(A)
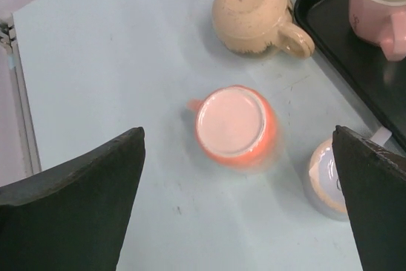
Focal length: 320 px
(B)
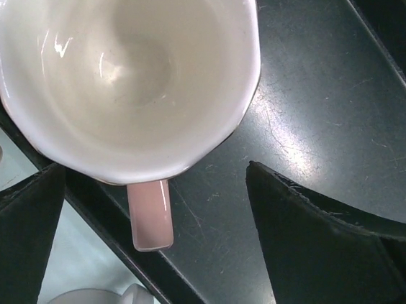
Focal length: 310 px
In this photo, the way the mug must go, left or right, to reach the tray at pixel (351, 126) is right.
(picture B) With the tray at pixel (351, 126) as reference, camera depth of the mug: closer.
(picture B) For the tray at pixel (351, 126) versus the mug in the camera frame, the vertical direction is down.
